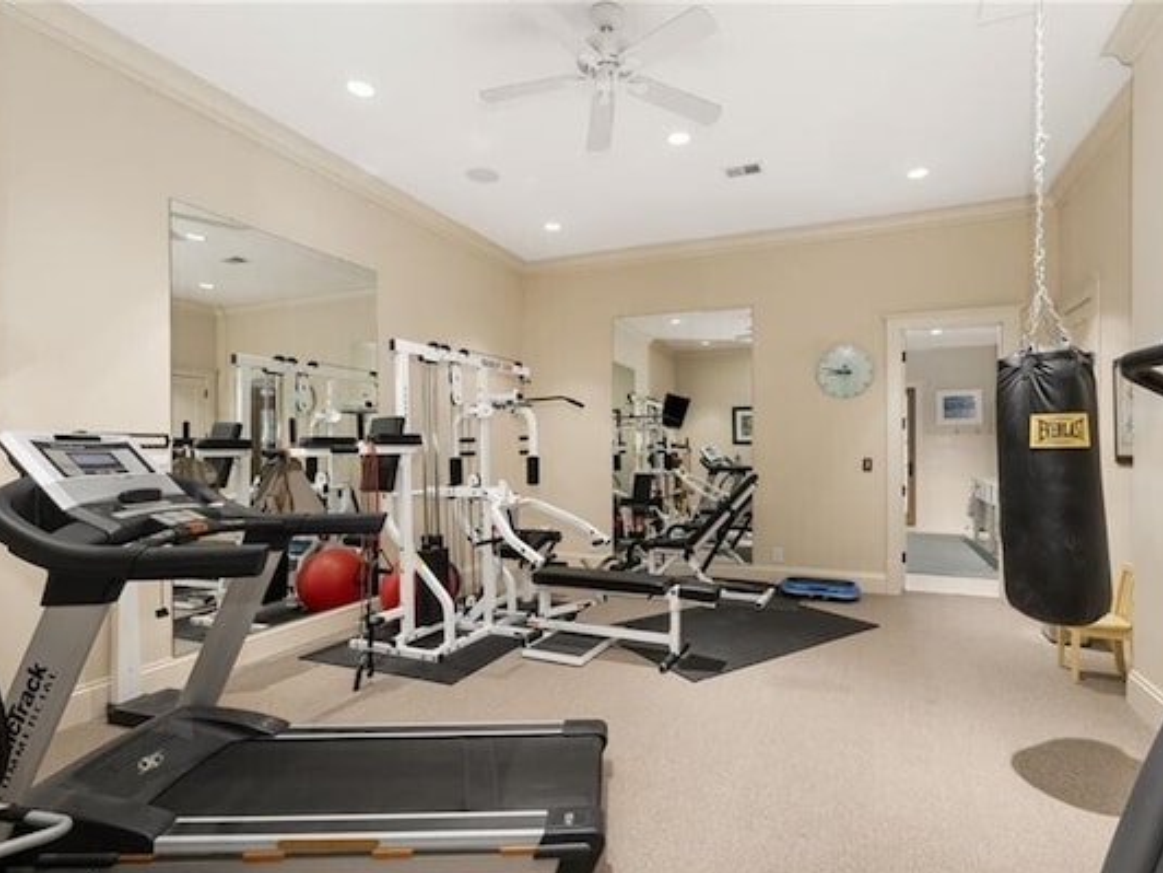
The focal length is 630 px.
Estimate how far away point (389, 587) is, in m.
4.34
